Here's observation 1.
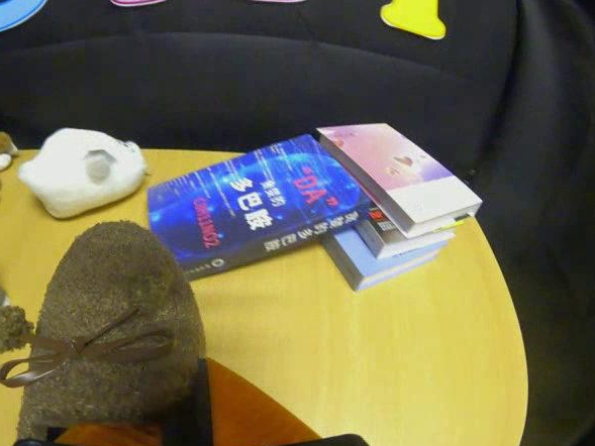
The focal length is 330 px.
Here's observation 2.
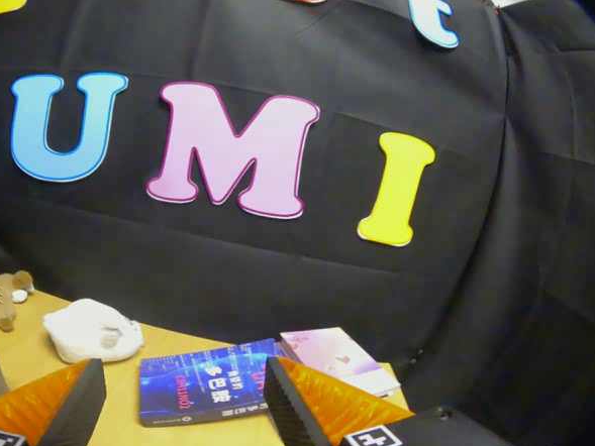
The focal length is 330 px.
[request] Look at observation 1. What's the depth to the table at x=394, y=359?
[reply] It's about 0.345 m away.
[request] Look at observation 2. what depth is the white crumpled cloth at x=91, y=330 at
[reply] Its depth is about 0.476 m.
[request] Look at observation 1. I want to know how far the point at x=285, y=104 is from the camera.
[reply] 0.654 m or so.
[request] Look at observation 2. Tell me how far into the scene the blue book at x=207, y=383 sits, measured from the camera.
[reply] Its depth is about 0.481 m.
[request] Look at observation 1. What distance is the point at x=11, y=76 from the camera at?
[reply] Roughly 0.456 m from the viewpoint.
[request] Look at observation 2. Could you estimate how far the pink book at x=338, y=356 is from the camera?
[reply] Depth: 0.609 m.
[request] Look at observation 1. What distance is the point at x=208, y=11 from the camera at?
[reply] Its depth is about 0.477 m.
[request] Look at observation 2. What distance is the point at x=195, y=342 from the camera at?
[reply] Its depth is about 0.683 m.
